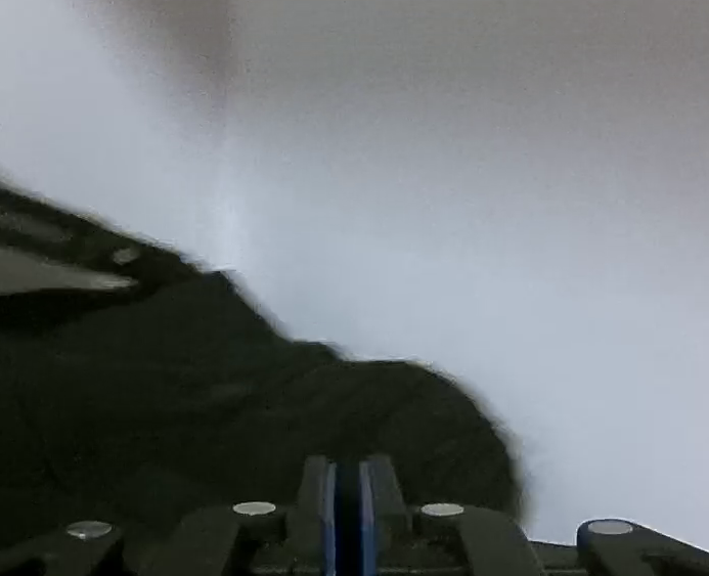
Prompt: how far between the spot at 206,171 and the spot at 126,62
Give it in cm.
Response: 6.9

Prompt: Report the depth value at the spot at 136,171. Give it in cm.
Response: 36.3

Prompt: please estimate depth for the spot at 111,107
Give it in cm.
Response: 35.1

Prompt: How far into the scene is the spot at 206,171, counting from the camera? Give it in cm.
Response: 38.1

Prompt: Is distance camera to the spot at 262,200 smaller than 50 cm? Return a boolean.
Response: true

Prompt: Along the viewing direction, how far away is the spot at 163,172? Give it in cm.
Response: 37.0

